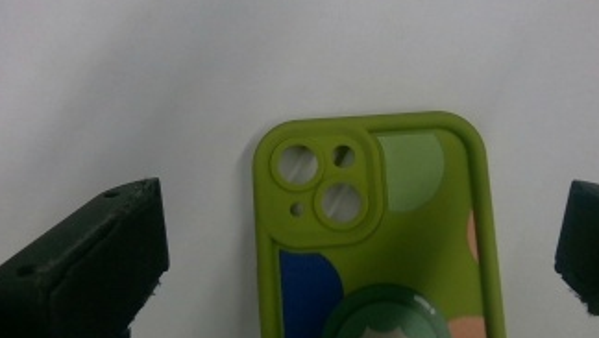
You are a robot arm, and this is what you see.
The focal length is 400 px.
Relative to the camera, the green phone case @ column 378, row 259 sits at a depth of 4.9 inches.
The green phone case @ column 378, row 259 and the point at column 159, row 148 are 3.3 inches apart.
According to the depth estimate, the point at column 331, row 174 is 5.0 inches from the camera.
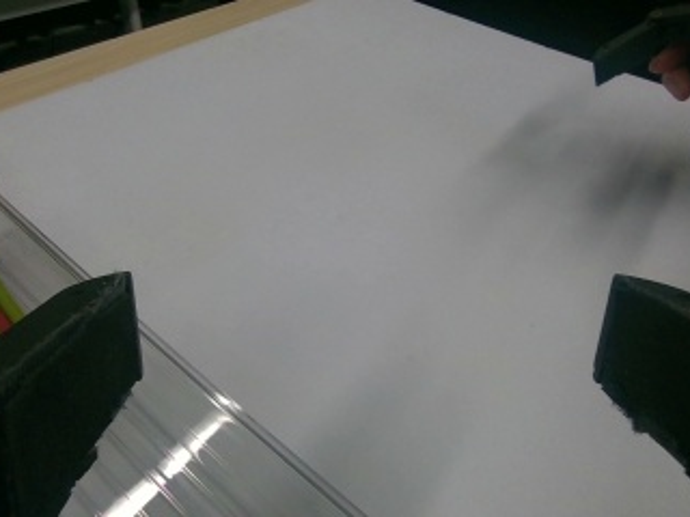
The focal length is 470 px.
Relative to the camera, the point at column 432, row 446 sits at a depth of 7.9 inches.
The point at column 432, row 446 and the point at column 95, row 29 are 87.4 inches apart.
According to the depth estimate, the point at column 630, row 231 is 12.7 inches from the camera.
